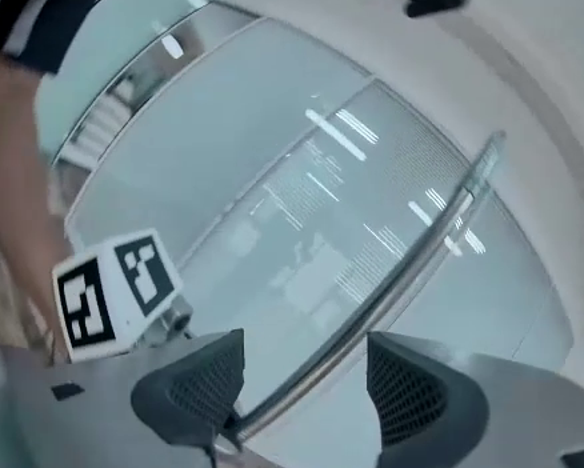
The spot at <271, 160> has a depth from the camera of 1044mm.
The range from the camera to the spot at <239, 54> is 1110mm.
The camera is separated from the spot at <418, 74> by 1010mm.
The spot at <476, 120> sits 959mm from the camera.
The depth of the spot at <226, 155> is 1063mm.
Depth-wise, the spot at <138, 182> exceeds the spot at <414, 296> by 159mm.
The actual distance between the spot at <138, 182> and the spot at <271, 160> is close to 877mm.
